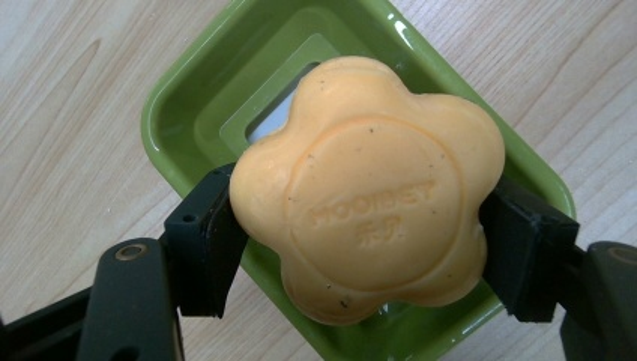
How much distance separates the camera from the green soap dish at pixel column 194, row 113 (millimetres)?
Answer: That's 122 millimetres.
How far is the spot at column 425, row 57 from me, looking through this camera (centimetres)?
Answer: It's 9.6 centimetres away.
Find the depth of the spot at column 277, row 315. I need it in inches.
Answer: About 5.7 inches from the camera.
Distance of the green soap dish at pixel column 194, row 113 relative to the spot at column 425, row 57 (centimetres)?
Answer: Straight line: 8.3 centimetres.
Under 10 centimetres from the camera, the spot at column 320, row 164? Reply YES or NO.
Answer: YES
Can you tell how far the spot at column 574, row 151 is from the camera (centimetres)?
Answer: 12.5 centimetres or so.
